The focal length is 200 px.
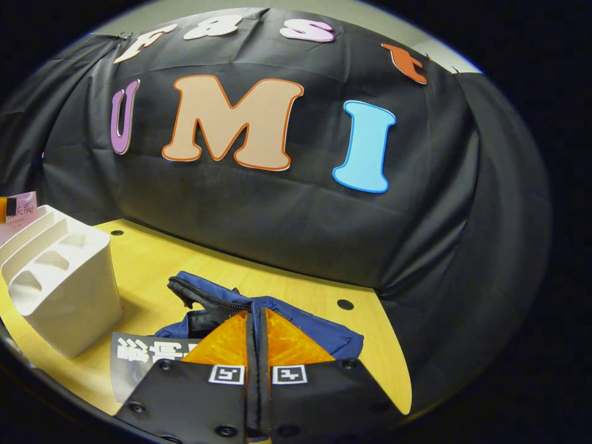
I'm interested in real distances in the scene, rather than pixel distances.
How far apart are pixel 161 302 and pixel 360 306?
1.954 feet

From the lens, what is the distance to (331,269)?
681 millimetres

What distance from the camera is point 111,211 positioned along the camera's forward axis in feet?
1.989

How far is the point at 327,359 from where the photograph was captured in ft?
0.237

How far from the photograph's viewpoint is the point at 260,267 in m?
0.672

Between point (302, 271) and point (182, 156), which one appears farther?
point (302, 271)

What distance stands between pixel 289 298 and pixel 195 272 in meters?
0.298

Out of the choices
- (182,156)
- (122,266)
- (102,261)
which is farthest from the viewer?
(182,156)

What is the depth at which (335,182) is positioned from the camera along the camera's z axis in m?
0.563

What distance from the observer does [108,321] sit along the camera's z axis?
0.190 meters

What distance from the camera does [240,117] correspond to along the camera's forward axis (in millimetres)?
478

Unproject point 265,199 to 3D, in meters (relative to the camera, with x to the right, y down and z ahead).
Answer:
(-0.092, -0.079, 0.594)

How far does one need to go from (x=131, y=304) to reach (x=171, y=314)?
0.339ft

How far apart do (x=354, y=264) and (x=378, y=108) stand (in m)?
0.586

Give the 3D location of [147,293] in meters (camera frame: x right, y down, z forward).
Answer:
(-0.353, 0.202, 0.344)

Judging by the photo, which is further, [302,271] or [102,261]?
[302,271]

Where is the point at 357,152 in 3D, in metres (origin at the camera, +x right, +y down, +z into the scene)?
(0.185, -0.226, 0.516)

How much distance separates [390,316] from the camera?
2.304ft

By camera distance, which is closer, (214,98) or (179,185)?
(214,98)

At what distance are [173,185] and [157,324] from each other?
512mm

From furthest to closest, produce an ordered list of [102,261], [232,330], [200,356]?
[102,261], [232,330], [200,356]

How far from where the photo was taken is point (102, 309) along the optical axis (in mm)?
182

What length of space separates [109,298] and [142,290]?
0.477ft
